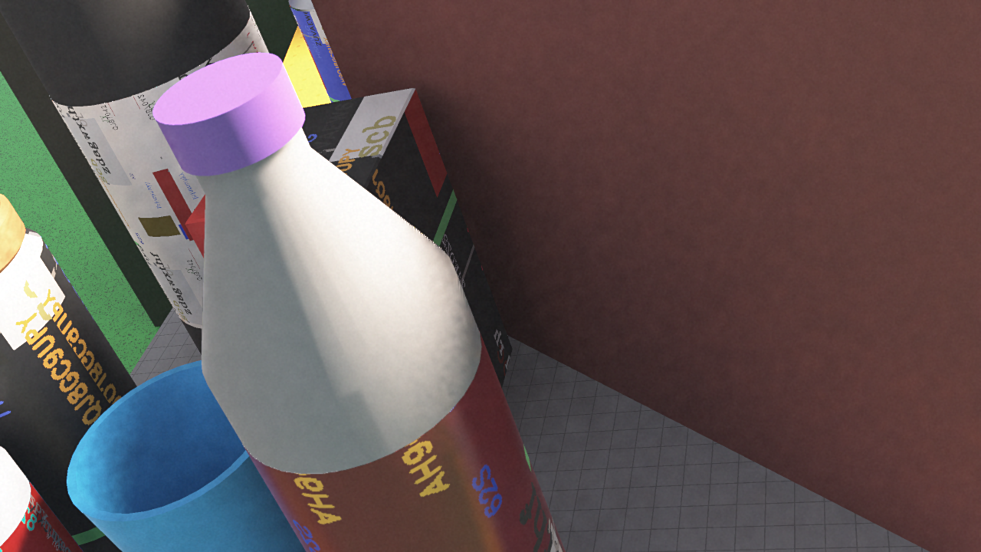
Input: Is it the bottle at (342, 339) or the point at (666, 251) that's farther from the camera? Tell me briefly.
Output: The point at (666, 251), by depth.
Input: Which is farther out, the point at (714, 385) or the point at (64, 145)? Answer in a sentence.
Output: The point at (64, 145) lies farther out.
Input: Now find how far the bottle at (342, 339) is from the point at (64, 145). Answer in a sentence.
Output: That's roughly 206.0 centimeters.
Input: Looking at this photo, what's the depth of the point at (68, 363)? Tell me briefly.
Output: Maybe 40.5 centimeters.
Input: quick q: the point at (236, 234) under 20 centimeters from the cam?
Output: Nope.
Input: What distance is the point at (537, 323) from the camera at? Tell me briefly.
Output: Roughly 46.9 centimeters from the viewpoint.
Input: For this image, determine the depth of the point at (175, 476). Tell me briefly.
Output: Depth: 40.0 centimeters.
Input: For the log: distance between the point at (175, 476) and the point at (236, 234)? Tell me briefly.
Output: Straight line: 17.9 centimeters.
